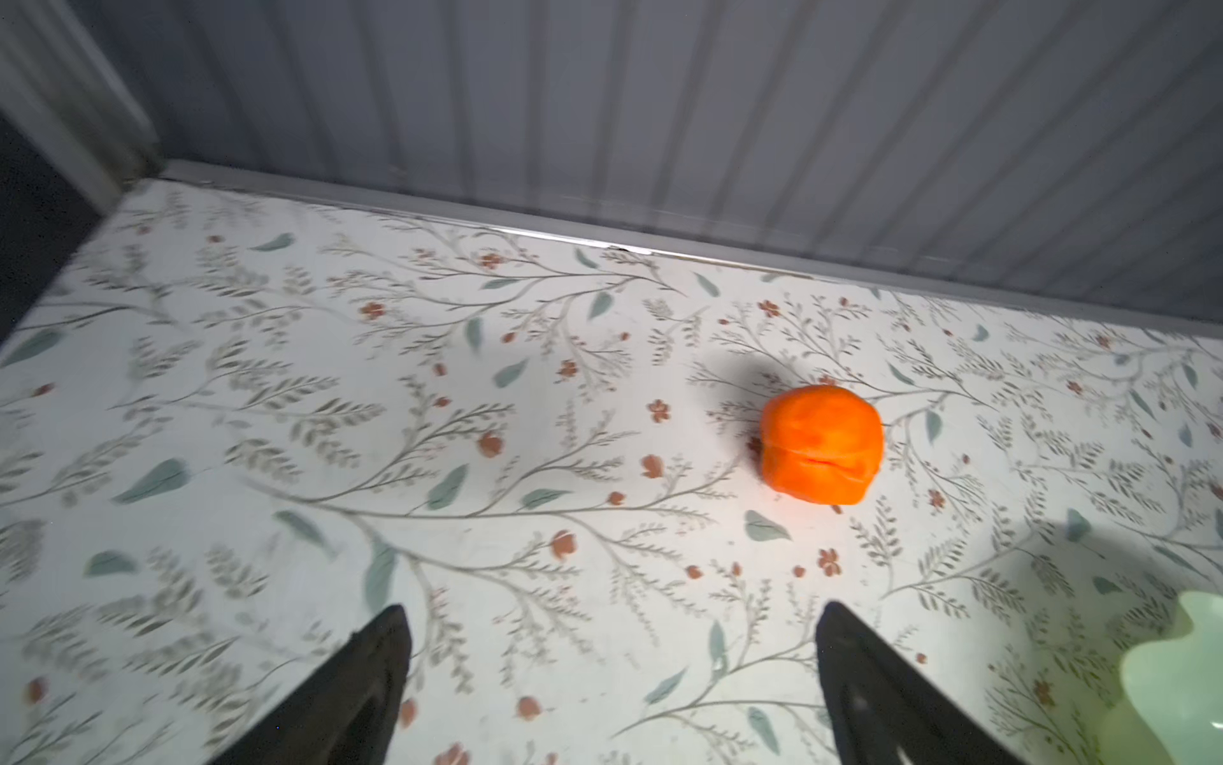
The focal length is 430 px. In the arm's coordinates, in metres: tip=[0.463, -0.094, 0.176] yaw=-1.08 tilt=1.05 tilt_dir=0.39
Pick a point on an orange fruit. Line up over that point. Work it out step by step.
Orange fruit: at (822, 428)
Going straight down, the gripper lands at: (557, 658)
Error right in the picture ≈ 0.142 m
Error up in the picture ≈ 0.103 m
Picture right, in the arm's axes = (cos(yaw), sin(yaw)) = (cos(-1.08), sin(-1.08)) = (0.471, -0.882)
Picture up, in the arm's axes = (-sin(yaw), cos(yaw)) = (0.882, 0.471)
Move = error right × picture right + error up × picture up = 0.142 × (0.471, -0.882) + 0.103 × (0.882, 0.471) = (0.158, -0.077) m
Goal = tip + move = (0.463, -0.094) + (0.158, -0.077) = (0.621, -0.171) m
Length of the move = √(0.158² + (-0.077)²) = 0.176 m
Lined up already (within 0.02 m)? 0.176 ≥ 0.02, so no
